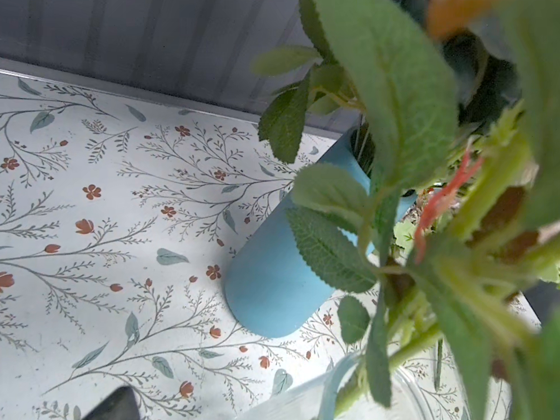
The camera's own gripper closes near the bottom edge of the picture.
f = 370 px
Question: Along the tool's pointing axis, how far past the tip is the blue vase?
a: 9.9 centimetres b: 82.9 centimetres c: 20.0 centimetres d: 40.8 centimetres
Answer: c

Question: how far is the blue vase off the gripper centerline, left or right?
a: right: 3.9 centimetres b: left: 3.9 centimetres
Answer: b

